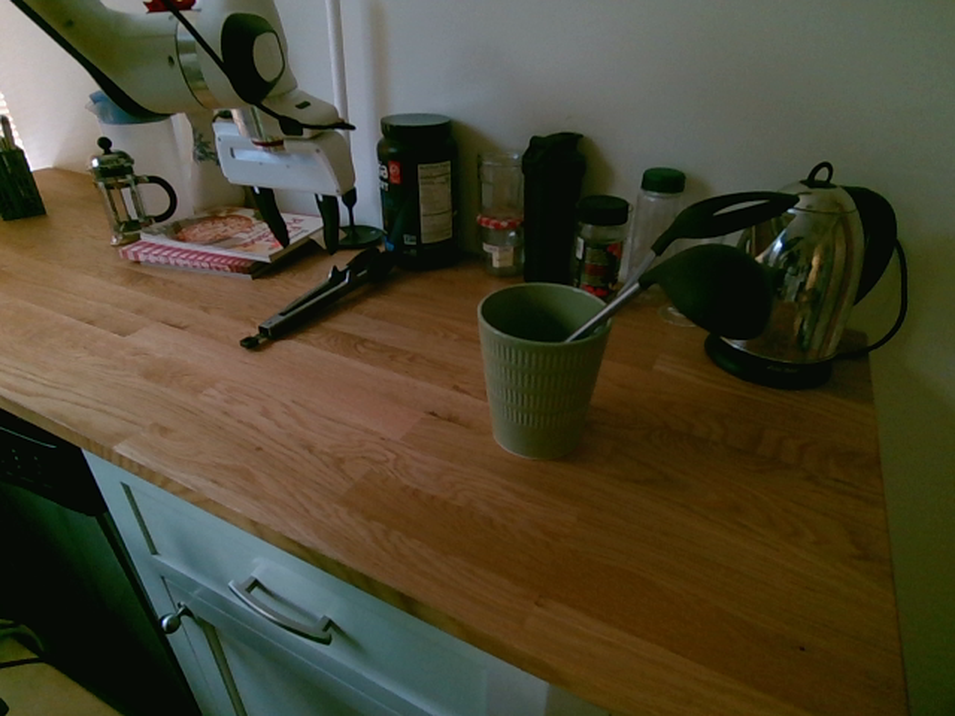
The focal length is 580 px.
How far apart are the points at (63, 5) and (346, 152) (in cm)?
31.1
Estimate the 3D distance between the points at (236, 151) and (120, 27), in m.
0.21
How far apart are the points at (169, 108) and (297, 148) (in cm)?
14.9
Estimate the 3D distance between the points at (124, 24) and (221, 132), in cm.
18.8
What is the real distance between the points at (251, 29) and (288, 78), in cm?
11.3
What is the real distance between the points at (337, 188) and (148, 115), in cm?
21.5
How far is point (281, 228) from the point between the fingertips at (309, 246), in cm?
4.8
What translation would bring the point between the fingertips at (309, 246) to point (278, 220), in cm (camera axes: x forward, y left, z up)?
-1.3, 4.2, 3.6
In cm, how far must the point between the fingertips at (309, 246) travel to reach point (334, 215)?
7.8
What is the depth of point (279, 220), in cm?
84.8
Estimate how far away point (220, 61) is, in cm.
57.5
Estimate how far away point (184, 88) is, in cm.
59.3
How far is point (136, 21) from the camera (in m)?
0.59
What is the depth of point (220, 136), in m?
0.77
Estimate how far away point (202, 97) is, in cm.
60.2
